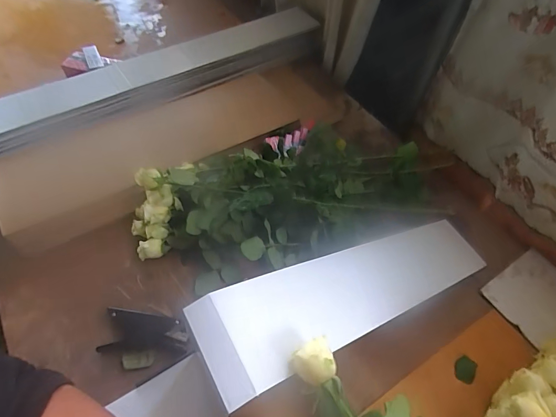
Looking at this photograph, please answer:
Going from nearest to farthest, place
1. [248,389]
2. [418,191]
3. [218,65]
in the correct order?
[248,389], [418,191], [218,65]

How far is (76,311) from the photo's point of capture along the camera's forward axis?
625mm

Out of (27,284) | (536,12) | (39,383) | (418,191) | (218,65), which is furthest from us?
(218,65)

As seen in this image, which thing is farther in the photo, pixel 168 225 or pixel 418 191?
pixel 418 191

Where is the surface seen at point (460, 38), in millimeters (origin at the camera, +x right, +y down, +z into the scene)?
(370, -345, 728)

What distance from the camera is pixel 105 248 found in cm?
68.8

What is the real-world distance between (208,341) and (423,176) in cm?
58.0

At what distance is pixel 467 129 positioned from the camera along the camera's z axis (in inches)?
29.84

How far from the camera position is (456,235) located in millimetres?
731

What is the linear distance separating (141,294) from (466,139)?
728mm

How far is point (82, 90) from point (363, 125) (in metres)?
0.687

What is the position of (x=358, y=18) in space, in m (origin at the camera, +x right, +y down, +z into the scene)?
(0.211, -0.500, 0.945)

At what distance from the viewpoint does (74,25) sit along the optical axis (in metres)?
1.052

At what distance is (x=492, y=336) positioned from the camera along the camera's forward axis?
0.629 m

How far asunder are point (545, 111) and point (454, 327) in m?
0.405

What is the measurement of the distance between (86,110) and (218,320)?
66.3 centimetres

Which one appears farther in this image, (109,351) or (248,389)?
(109,351)

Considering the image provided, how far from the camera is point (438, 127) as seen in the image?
2.635 feet

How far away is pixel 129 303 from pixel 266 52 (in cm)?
73.5

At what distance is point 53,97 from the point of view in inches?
31.53

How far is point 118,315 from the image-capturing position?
616 mm

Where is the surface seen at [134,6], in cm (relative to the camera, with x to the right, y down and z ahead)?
(-46.6, -65.7, 117.1)

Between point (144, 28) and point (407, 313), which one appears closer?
point (407, 313)
